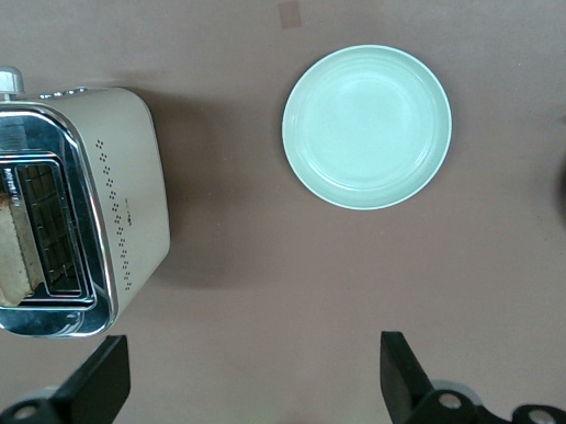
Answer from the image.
The correct sideways move for the gripper to avoid the mint-green plate @ x=366, y=116 is to the left.
The horizontal direction the mint-green plate @ x=366, y=116 must move in the image to reach the toaster @ x=72, y=155 is left.
The mint-green plate @ x=366, y=116, compared to the bread slice @ x=3, y=259, appears on the right side in the image.
